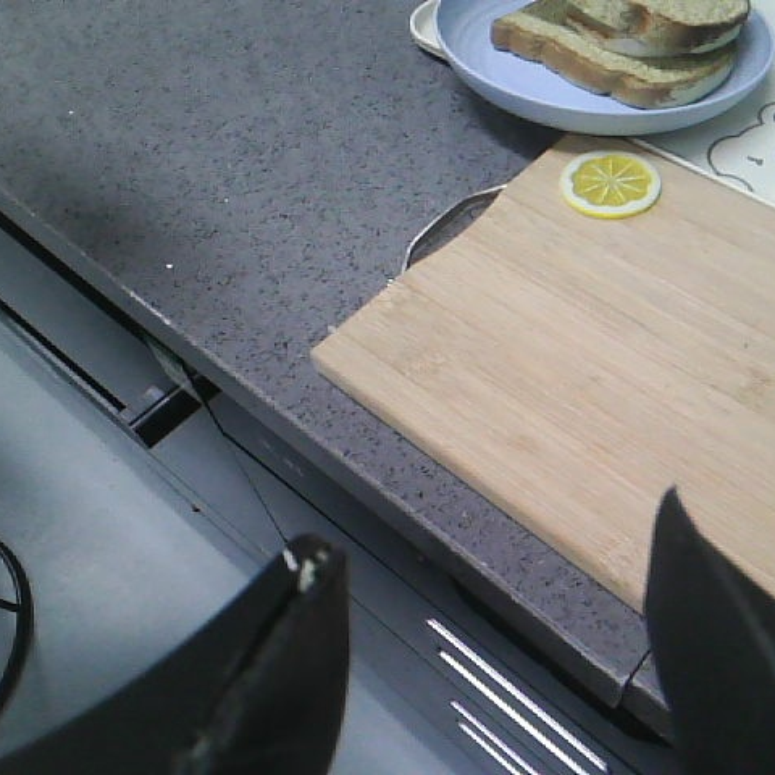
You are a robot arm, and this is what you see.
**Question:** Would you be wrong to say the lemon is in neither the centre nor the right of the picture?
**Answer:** Yes.

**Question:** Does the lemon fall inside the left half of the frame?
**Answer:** No.

